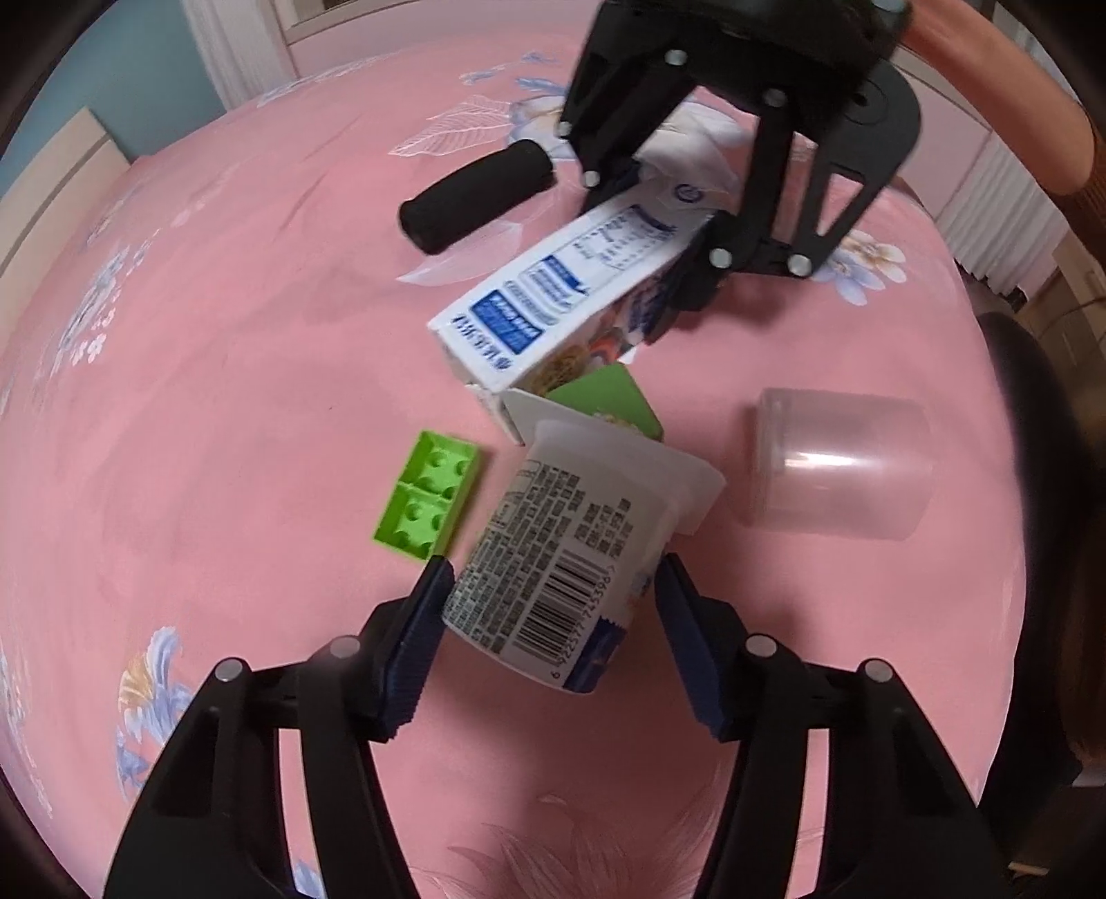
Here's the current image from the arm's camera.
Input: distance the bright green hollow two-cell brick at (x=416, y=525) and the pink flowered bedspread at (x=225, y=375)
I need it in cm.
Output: Close to 16 cm.
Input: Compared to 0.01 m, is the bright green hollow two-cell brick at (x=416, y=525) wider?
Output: Yes
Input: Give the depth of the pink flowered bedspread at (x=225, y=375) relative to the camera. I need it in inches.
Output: It's about 7 in away.
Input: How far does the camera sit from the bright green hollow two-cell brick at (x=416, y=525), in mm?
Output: 131 mm, roughly.
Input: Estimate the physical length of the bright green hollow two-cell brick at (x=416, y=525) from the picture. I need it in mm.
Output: It's 42 mm long.
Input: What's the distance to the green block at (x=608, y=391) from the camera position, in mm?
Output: Depth: 137 mm.
